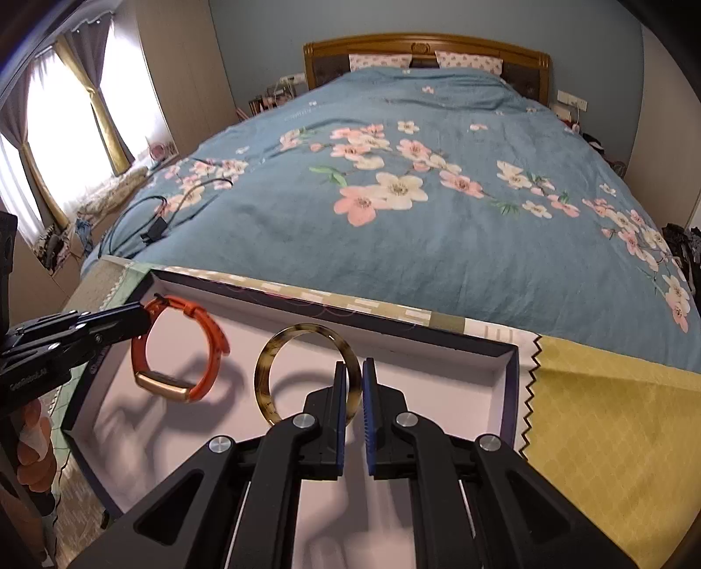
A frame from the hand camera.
What distance is the spot at (444, 497) from the camera at? Measure in inches.
=> 1.8
Next, the distance between the spot at (519, 298) and the spot at (309, 237). Measure in inches.
=> 10.7
Estimate the true distance between the spot at (371, 322) and the spot at (444, 497). Measure in inches.
=> 4.2
Which of these is closer to the viewer: the spot at (213, 108) or the spot at (412, 328)?
=> spot at (412, 328)
What's the camera's distance to the spot at (519, 298)? Measure in inches.
=> 10.3
How far is the spot at (312, 275) from me, looking through this camera? Measure in inches.
=> 13.2
How far is the spot at (371, 322) from where the picture was taken? Measure in inches.
=> 5.8
What depth would a depth sensor at the camera report for the spot at (309, 237)? Measure in inches.
=> 13.8
